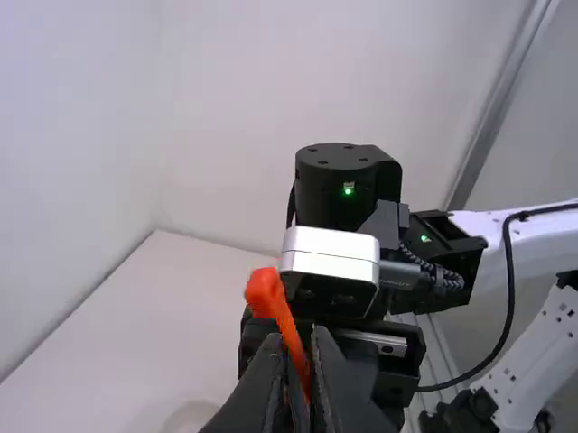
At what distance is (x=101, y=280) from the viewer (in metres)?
0.80

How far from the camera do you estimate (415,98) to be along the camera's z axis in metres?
0.82

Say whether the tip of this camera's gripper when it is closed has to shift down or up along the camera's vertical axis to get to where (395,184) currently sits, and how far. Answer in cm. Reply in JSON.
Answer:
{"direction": "up", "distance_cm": 5.9}

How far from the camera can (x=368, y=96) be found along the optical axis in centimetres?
83.2

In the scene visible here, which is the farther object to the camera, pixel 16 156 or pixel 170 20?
pixel 170 20

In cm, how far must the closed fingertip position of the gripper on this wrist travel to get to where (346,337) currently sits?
10.7

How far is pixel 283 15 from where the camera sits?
0.78 metres

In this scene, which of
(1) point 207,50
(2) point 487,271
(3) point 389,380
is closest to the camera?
(3) point 389,380

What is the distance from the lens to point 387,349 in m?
0.20

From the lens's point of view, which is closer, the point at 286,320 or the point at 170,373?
the point at 286,320

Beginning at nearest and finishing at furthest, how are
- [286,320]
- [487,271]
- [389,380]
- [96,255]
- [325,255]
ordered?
[286,320]
[325,255]
[389,380]
[487,271]
[96,255]

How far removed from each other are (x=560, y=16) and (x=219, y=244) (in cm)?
95.8

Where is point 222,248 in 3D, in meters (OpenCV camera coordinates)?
(-0.215, 0.083, 1.022)

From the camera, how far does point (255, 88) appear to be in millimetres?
850

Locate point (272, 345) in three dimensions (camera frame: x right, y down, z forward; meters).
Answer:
(-0.006, 0.029, 0.081)

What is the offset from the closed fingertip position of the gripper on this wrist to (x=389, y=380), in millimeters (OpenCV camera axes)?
(53, 57, 105)

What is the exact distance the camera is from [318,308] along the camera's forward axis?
0.17m

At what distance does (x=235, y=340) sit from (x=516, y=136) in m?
0.78

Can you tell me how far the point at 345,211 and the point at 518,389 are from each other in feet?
1.21

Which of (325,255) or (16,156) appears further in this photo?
(16,156)

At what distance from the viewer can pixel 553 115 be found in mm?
786

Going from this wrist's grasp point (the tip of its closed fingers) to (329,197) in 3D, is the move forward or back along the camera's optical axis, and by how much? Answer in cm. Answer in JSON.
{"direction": "forward", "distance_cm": 13.3}

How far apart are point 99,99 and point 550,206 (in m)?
0.73

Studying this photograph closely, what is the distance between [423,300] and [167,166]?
0.85 m

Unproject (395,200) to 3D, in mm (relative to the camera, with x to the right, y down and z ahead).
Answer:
(69, -14, 249)

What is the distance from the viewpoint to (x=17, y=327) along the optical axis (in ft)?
1.89

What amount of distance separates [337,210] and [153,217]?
2.945 ft
